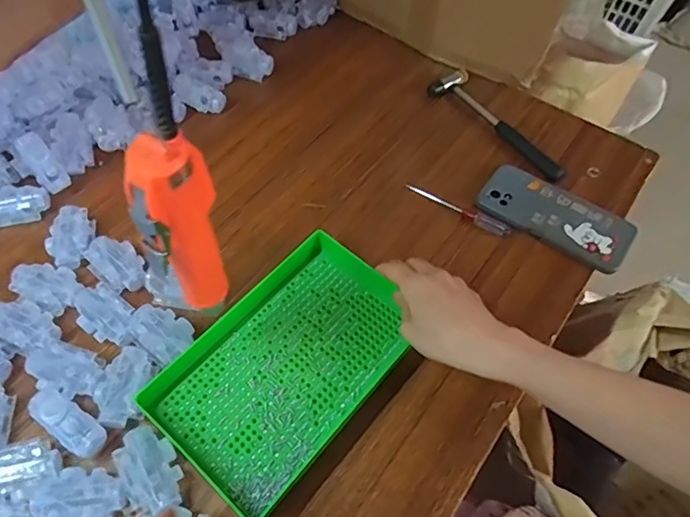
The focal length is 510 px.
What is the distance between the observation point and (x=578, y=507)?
0.585 metres

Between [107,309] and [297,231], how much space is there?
0.214 meters

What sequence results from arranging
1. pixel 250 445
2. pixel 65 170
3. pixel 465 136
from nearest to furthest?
pixel 250 445 < pixel 65 170 < pixel 465 136

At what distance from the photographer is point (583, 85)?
743 mm

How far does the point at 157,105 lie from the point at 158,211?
6.0cm

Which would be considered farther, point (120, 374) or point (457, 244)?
point (457, 244)

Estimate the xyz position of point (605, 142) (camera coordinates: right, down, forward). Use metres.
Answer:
(0.322, -0.144, 0.668)

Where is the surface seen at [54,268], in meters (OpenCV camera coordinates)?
(-0.300, 0.010, 0.507)

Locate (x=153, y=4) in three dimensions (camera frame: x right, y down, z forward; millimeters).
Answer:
(-273, -364, 713)

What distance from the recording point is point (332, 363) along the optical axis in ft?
1.582

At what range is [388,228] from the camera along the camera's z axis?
0.594m

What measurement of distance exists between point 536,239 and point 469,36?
30.2 centimetres

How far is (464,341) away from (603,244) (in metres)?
0.253

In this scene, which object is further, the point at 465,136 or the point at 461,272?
the point at 465,136

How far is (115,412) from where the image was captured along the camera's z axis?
1.414 feet

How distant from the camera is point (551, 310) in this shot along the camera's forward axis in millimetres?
538

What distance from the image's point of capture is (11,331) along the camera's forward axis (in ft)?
1.495

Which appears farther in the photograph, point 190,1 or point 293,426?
point 190,1

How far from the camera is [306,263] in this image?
1.747 ft

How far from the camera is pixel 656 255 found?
1.674 m

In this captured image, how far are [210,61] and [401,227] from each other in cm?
34.6

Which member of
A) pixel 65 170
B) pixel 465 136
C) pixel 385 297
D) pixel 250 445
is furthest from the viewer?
pixel 465 136

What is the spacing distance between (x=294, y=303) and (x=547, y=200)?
12.34 inches
